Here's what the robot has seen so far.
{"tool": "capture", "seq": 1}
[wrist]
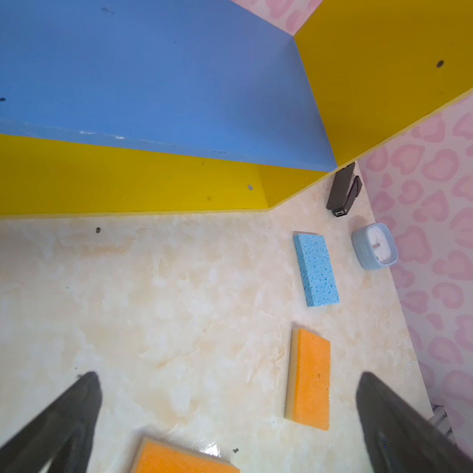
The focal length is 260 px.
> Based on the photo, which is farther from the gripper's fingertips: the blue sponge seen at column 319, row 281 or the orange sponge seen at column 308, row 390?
blue sponge
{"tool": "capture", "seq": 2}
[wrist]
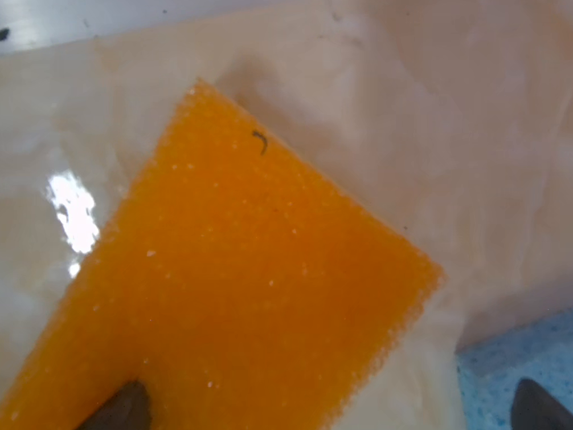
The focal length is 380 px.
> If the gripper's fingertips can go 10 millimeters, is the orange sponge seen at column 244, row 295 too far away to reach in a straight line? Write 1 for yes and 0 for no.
1
